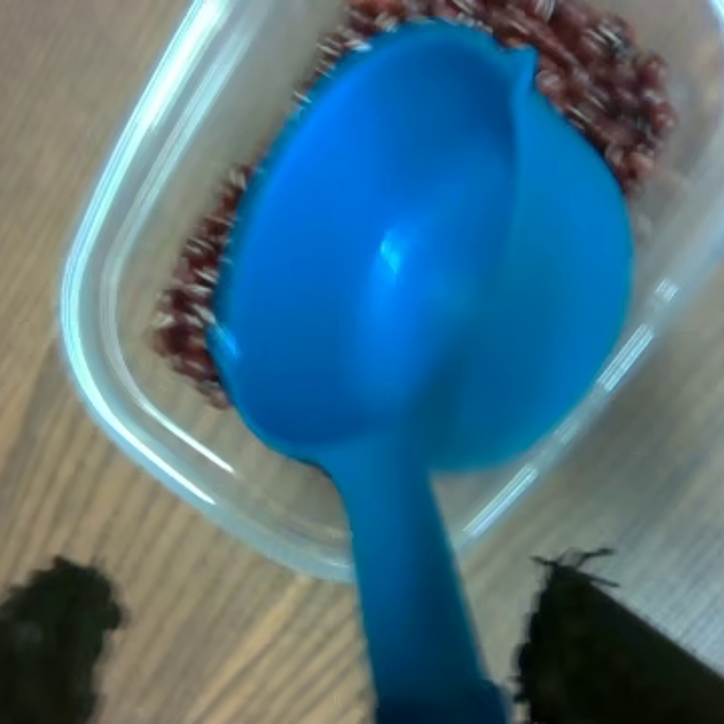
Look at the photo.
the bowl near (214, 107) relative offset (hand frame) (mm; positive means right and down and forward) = -37, -58, 153
